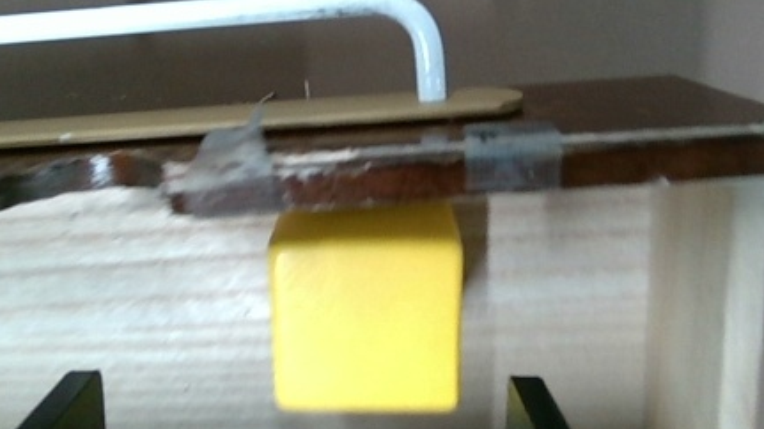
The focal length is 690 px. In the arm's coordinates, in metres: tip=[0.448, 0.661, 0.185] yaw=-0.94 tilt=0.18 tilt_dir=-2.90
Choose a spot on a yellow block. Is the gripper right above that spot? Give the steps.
Yellow block: at (366, 282)
Where the gripper would land: (322, 337)
Error right in the picture ≈ 0.012 m
Error up in the picture ≈ 0.016 m
Picture right, in the arm's axes = (cos(yaw), sin(yaw)) = (cos(-0.94), sin(-0.94)) = (0.590, -0.808)
Picture up, in the arm's axes = (-sin(yaw), cos(yaw)) = (0.808, 0.590)
Move = error right × picture right + error up × picture up = 0.012 × (0.590, -0.808) + 0.016 × (0.808, 0.590) = (0.020, 0.000) m
Goal = tip + move = (0.448, 0.661) + (0.020, 0.000) = (0.468, 0.661) m
Length of the move = √(0.020² + 0.000²) = 0.02000 m
Lined up (within 0.02 m)? 0.02000 ≥ 0.02, so no
